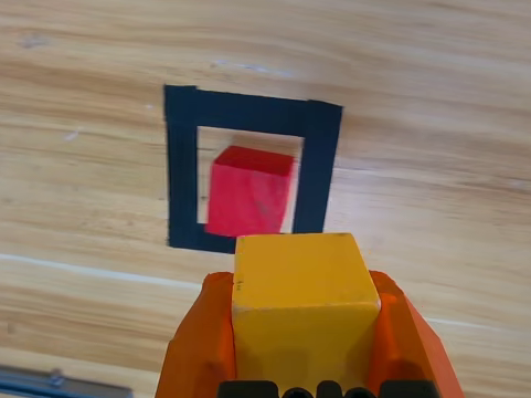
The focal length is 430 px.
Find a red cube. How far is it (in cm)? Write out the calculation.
Pixel: (248, 190)
Edges: (208, 187), (288, 201)
Size in the image = √((288 - 208)² + (201 - 187)²) = 81 px
Real size ≈ 4.2 cm
Distance = focal length × real size / size in the image = 430 × 4.2 / 81 = 22.3 cm
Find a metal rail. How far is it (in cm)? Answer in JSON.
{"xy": [28, 380], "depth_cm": 36.2}
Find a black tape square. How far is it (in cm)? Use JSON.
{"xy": [182, 167], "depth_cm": 26.7}
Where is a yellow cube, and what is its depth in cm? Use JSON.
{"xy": [303, 300], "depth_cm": 11.6}
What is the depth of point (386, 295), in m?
0.12
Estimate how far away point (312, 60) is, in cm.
23.0
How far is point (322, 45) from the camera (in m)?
0.23
